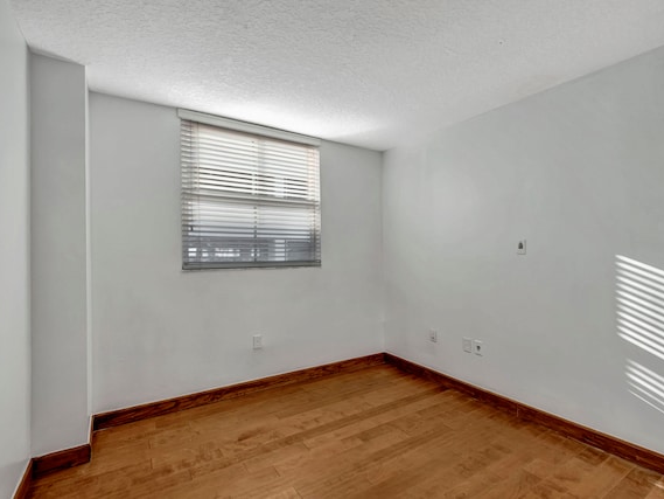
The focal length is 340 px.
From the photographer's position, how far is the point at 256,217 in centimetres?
304

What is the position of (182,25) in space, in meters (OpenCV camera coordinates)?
(-0.73, -1.10, 1.71)

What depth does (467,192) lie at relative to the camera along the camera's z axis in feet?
9.60

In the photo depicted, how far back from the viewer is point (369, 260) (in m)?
3.77

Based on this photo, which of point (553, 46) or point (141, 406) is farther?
point (141, 406)

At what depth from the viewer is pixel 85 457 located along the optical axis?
2018 millimetres

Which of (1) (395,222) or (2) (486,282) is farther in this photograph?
(1) (395,222)

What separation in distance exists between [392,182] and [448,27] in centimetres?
206

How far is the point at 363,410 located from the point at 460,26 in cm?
254

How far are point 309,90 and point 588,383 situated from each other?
2.64 m

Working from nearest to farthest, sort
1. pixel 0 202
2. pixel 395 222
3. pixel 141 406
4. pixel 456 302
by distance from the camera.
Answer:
pixel 0 202
pixel 141 406
pixel 456 302
pixel 395 222

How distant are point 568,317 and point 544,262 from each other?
0.39m

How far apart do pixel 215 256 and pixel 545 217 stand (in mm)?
2512

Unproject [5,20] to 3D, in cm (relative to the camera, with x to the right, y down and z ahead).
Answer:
(-143, -100, 154)

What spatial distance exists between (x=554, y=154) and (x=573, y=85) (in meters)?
0.44

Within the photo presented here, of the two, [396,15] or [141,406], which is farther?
[141,406]

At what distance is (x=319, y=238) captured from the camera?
3.42 meters

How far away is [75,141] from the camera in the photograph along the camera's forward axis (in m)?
2.04

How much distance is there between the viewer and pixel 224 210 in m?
2.89

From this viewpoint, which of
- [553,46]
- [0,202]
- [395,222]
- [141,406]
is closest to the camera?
[0,202]

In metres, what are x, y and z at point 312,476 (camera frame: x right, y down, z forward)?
(-0.10, 1.21, 1.85)

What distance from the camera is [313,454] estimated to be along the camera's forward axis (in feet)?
6.75

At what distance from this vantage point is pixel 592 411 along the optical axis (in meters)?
2.11
